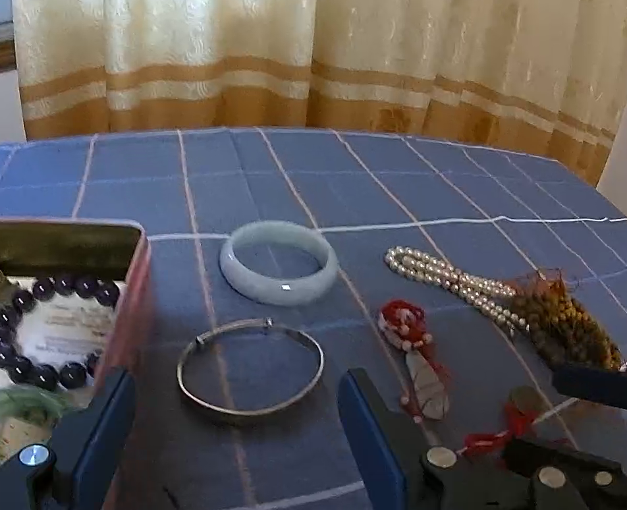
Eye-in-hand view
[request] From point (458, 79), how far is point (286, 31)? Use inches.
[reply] 18.8 in
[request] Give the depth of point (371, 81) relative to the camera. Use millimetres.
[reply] 795 mm
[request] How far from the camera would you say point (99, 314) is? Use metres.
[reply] 0.194 m
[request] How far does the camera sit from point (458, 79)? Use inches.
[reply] 36.1 in
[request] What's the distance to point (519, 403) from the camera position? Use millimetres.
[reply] 199 mm
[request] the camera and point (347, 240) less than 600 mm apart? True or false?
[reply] True
